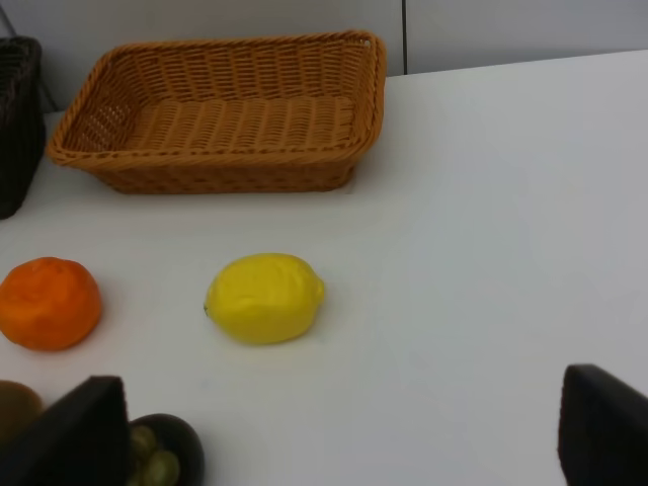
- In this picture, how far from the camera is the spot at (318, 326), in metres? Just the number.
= 0.456
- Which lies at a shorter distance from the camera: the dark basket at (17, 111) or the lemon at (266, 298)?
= lemon
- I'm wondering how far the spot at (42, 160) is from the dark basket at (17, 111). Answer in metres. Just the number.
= 0.081
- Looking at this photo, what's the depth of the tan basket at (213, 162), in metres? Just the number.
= 0.499
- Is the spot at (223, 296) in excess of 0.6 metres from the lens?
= No
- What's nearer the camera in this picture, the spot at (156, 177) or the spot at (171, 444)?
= spot at (171, 444)
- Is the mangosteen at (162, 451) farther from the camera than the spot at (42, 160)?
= No
